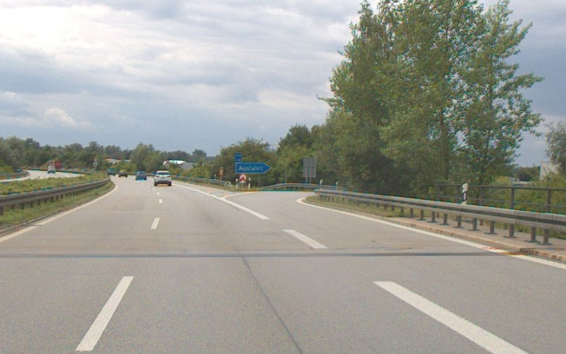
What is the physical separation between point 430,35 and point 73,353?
32250mm

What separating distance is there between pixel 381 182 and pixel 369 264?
31.3m

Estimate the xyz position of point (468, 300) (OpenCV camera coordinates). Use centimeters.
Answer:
(232, 148, 1160)

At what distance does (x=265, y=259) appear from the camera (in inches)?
676

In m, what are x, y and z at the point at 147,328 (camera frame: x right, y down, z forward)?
(-1.41, 1.50, 9.38)

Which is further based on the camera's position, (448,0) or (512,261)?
(448,0)

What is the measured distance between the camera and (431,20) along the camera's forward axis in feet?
126

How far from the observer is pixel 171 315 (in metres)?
10.0

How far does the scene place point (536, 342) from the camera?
8.60 meters

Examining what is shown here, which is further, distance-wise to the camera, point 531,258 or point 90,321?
point 531,258

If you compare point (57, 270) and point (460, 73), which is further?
point (460, 73)

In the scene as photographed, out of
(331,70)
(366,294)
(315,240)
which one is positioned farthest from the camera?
(331,70)

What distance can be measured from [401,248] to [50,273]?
8.05 metres

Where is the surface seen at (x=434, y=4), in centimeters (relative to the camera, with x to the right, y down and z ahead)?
(652, -709, 3962)

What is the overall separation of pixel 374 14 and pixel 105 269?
38990 mm

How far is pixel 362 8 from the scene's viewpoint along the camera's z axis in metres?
50.0

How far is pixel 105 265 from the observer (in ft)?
51.5

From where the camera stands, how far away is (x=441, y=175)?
129 ft

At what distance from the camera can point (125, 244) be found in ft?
67.5

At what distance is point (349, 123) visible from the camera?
53.0 metres

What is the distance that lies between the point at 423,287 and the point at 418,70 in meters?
27.0

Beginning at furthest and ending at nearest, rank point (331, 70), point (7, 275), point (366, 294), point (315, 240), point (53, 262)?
1. point (331, 70)
2. point (315, 240)
3. point (53, 262)
4. point (7, 275)
5. point (366, 294)

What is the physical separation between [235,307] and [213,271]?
405cm
